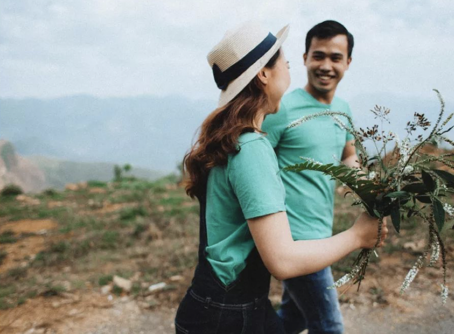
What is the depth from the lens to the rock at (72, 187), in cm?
1051.6
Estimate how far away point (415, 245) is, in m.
4.633
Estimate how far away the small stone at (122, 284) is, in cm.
423.4
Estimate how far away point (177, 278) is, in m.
4.367
